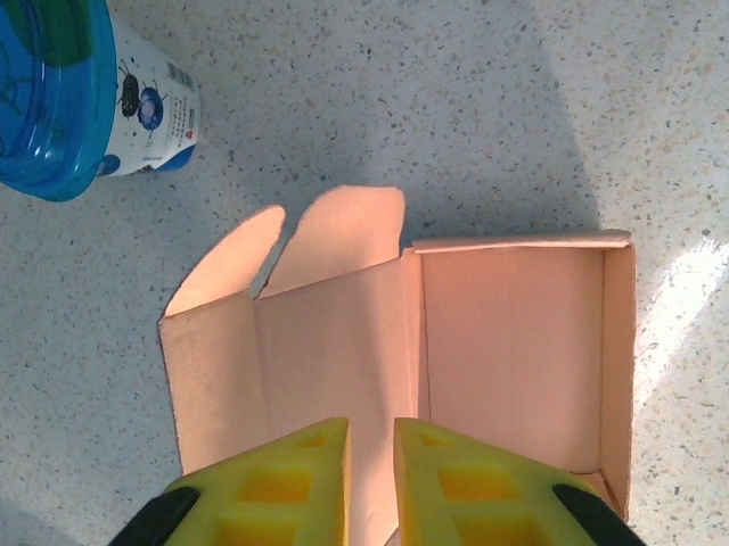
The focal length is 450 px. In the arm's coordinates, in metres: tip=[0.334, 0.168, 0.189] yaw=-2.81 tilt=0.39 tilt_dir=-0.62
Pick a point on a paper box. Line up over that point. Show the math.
Paper box: at (494, 338)
Where the gripper would land: (440, 294)
Gap right in the image ≈ 0.032 m
Gap up in the image ≈ -0.026 m
Image right, in the arm's axes = (cos(yaw), sin(yaw)) = (cos(-2.81), sin(-2.81)) = (-0.946, -0.326)
Image up, in the arm's axes = (-sin(yaw), cos(yaw)) = (0.326, -0.946)
Move = gap right × image right + gap up × image up = 0.032 × (-0.946, -0.326) + (-0.026) × (0.326, -0.946) = (-0.039, 0.014) m
Goal = tip + move = (0.334, 0.168) + (-0.039, 0.014) = (0.295, 0.182) m
Length of the move = √((-0.039)² + 0.014²) = 0.041 m
Lined up to begin with (within 0.02 m)? 0.041 ≥ 0.02, so no
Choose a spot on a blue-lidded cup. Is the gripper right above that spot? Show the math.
Blue-lidded cup: at (97, 102)
Where the gripper would land: (440, 294)
Gap right in the image ≈ -0.133 m
Gap up in the image ≈ 0.093 m
Image right, in the arm's axes = (cos(yaw), sin(yaw)) = (cos(-2.81), sin(-2.81)) = (-0.946, -0.326)
Image up, in the arm's axes = (-sin(yaw), cos(yaw)) = (0.326, -0.946)
Move = gap right × image right + gap up × image up = -0.133 × (-0.946, -0.326) + 0.093 × (0.326, -0.946) = (0.156, -0.045) m
Goal = tip + move = (0.334, 0.168) + (0.156, -0.045) = (0.490, 0.123) m
Length of the move = √(0.156² + (-0.045)²) = 0.162 m
Lined up (within 0.02 m)? 0.162 ≥ 0.02, so no
